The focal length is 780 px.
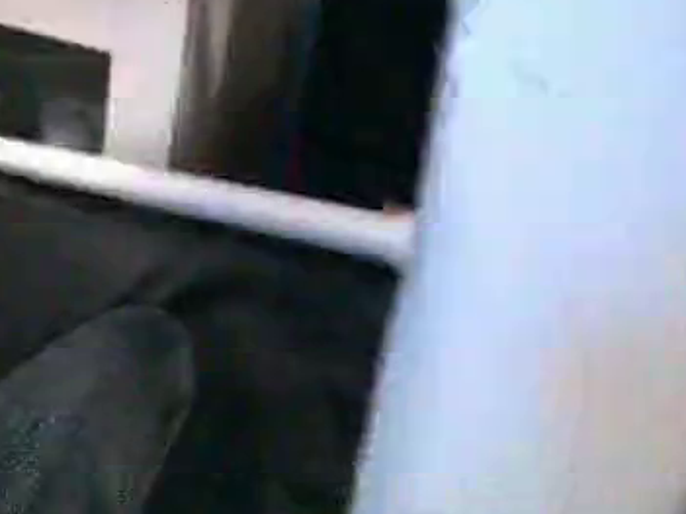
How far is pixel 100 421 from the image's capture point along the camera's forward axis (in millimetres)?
75

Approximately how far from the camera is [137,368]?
83mm

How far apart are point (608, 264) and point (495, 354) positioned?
0.012 m

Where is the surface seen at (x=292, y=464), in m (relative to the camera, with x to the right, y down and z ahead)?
(-0.023, 0.098, 0.362)

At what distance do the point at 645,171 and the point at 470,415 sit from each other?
2.5 cm

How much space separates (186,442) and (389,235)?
0.875 feet

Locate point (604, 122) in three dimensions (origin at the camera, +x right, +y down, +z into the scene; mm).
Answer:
(21, -11, 61)

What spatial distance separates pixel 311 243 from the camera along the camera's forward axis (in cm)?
58.5

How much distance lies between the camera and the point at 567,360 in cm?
6.5

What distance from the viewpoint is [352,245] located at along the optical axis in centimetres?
58.1

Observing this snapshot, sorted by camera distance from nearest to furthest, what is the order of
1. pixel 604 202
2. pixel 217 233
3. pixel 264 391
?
pixel 604 202 → pixel 264 391 → pixel 217 233

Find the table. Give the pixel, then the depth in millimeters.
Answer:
(618, 247), 62 millimeters

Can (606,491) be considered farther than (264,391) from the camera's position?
No

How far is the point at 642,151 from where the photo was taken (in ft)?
0.196

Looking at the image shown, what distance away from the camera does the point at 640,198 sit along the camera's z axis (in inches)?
2.39

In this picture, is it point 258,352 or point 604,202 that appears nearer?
point 604,202

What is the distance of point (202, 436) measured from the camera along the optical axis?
36.8 cm
